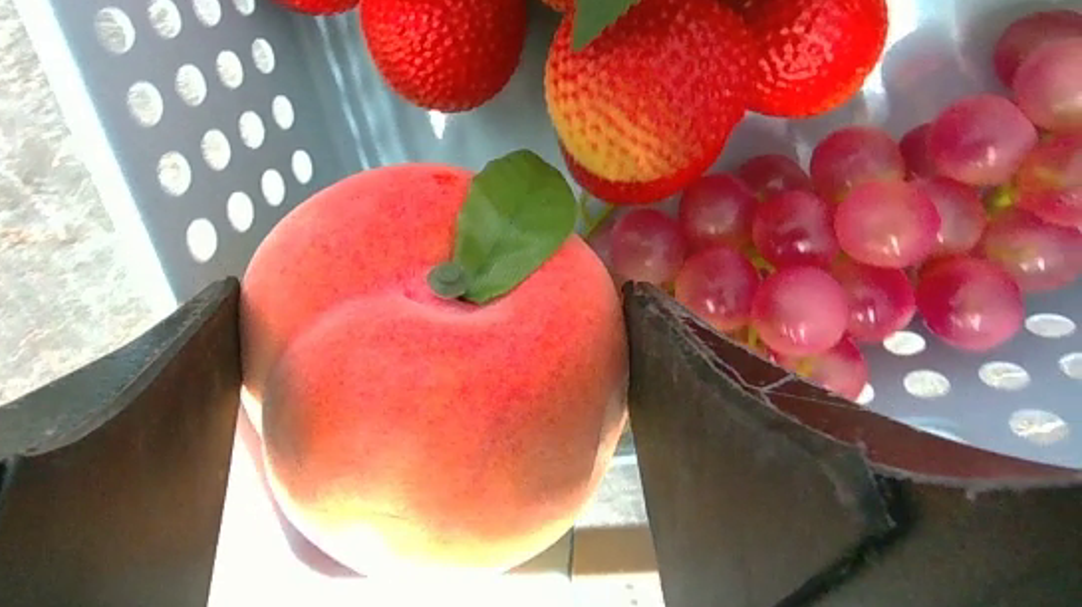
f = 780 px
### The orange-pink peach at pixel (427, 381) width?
Approx. 6.5 centimetres.

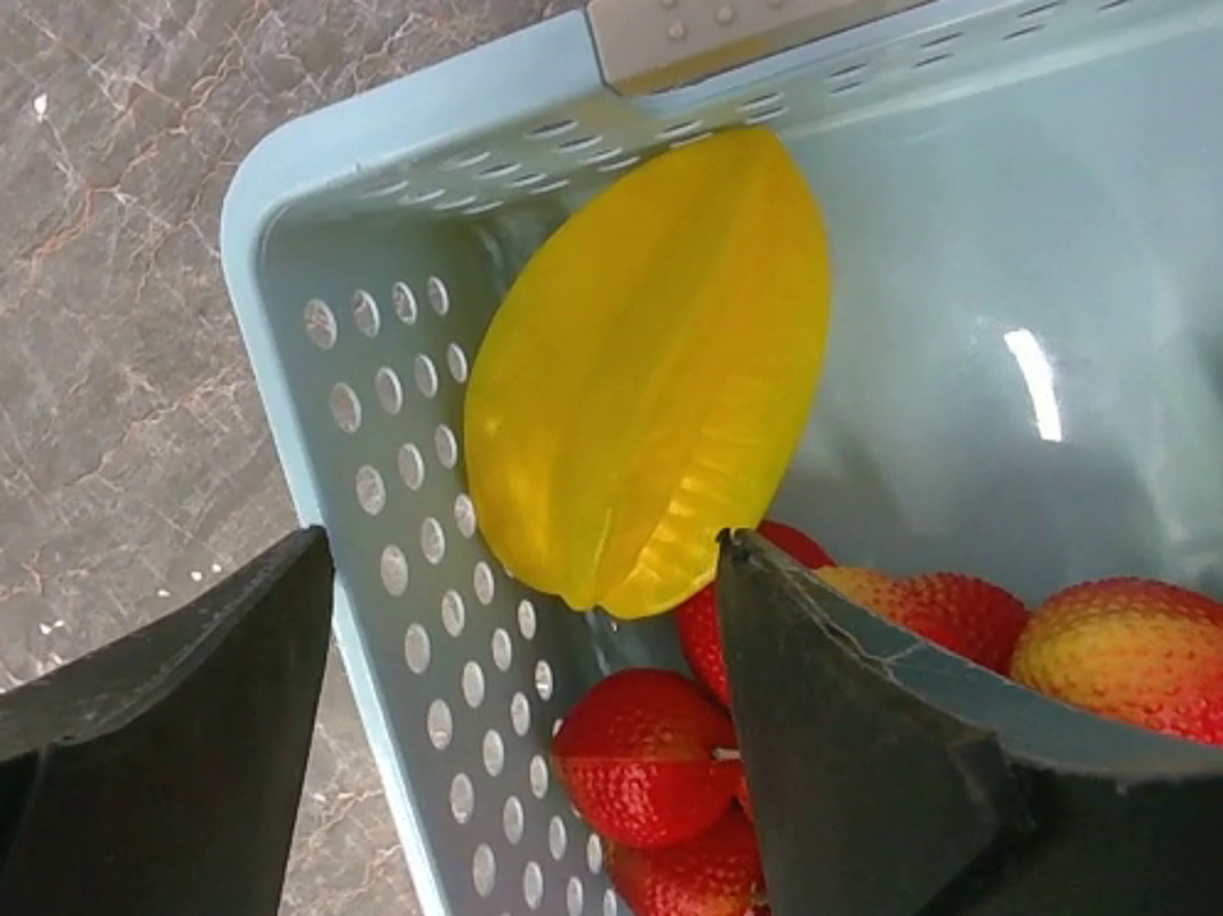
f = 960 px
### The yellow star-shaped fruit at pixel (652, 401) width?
Approx. 6.0 centimetres.

